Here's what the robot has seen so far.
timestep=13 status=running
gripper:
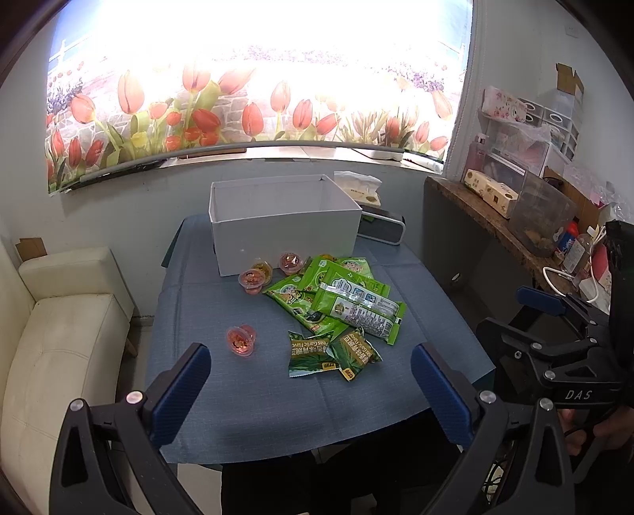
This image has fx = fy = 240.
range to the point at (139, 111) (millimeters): 422
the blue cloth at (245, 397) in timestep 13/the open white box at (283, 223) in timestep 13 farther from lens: open white box
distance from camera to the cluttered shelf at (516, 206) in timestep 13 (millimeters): 508
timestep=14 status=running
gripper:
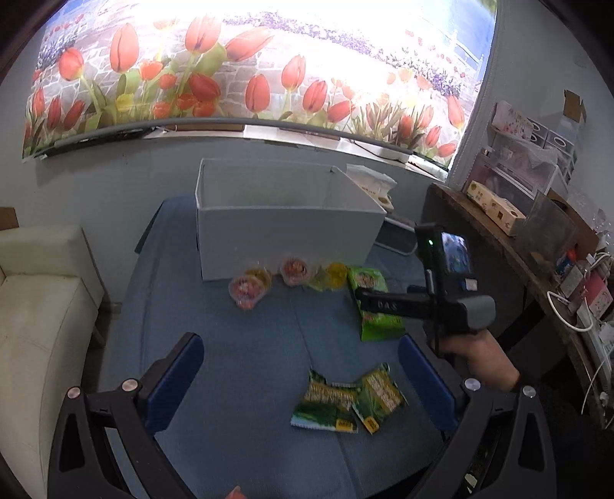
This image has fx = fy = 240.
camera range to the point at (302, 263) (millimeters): 356
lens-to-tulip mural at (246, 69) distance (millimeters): 393
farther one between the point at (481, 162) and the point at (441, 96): point at (481, 162)
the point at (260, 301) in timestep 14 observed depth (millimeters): 326
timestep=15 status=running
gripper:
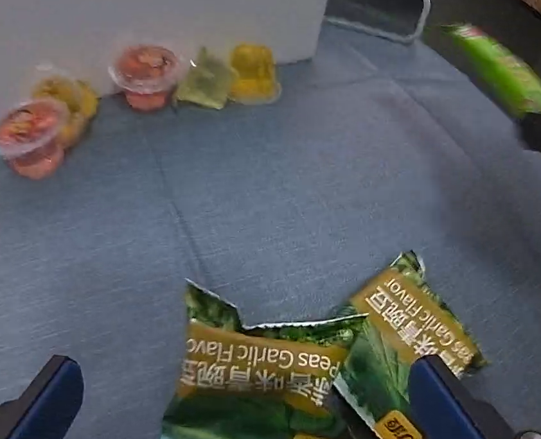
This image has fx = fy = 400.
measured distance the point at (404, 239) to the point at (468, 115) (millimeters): 181
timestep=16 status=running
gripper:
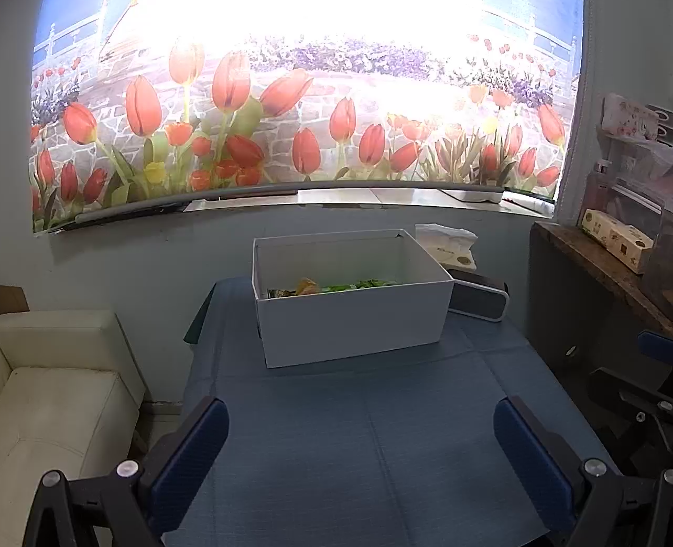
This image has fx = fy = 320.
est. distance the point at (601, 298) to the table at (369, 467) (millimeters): 1300
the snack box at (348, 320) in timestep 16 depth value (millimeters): 445
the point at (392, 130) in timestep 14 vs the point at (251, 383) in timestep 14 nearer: point at (251, 383) in timestep 14
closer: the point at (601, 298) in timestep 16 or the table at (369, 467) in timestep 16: table at (369, 467) in timestep 16
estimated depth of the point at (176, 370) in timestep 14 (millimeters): 77
